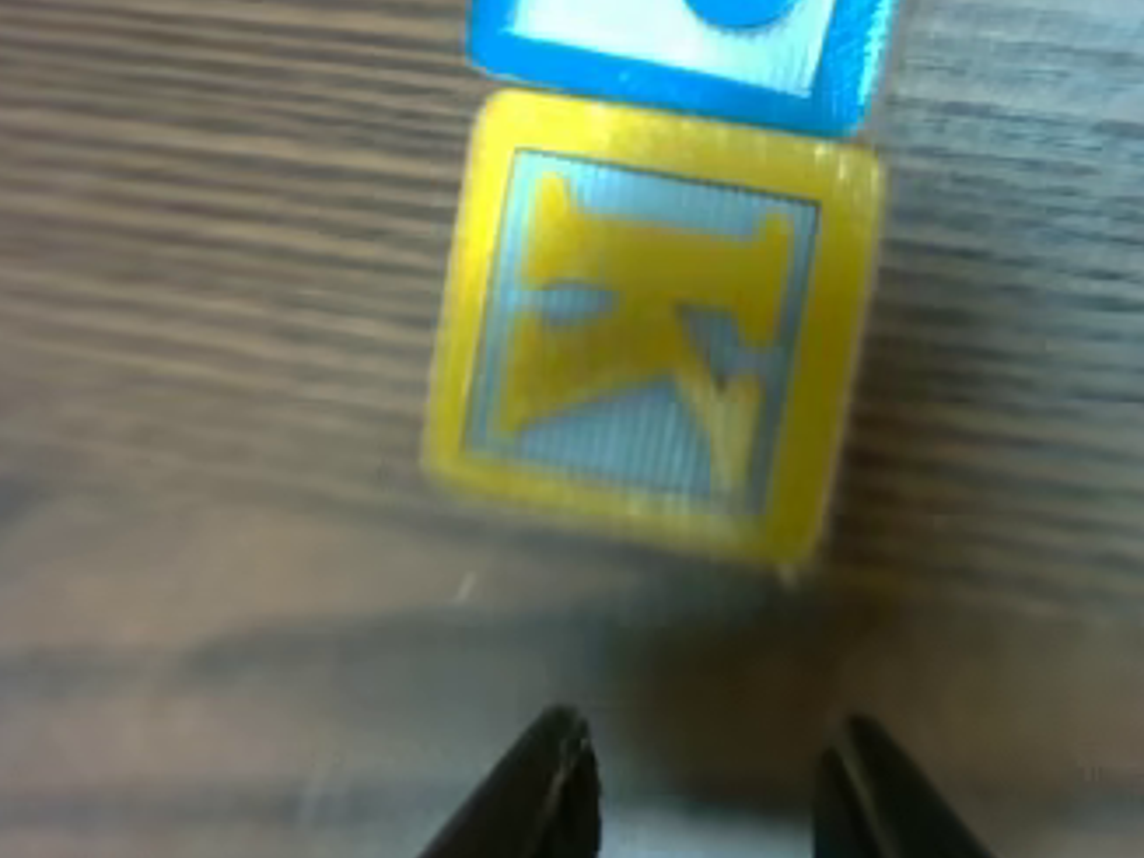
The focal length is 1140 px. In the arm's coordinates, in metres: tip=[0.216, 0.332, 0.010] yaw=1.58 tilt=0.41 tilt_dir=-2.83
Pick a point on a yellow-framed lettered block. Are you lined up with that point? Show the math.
Yellow-framed lettered block: at (666, 236)
Going straight down, the gripper lands at: (722, 701)
Gap right in the image: about -0.001 m
Gap up in the image: about 0.044 m
Image right, in the arm's axes = (cos(yaw), sin(yaw)) = (cos(1.58), sin(1.58)) = (-0.009, 1.000)
Image up, in the arm's axes = (-sin(yaw), cos(yaw)) = (-1.000, -0.009)
Move = gap right * image right + gap up * image up = -0.001 * (-0.009, 1.000) + 0.044 * (-1.000, -0.009) = (-0.044, -0.001) m
Goal = tip + move = (0.216, 0.332) + (-0.044, -0.001) = (0.172, 0.331) m
Distance to move = sqrt((-0.044)^2 + (-0.001)^2) = 0.044 m
Lined up (within 0.02 m)? 0.044 >= 0.02, so no
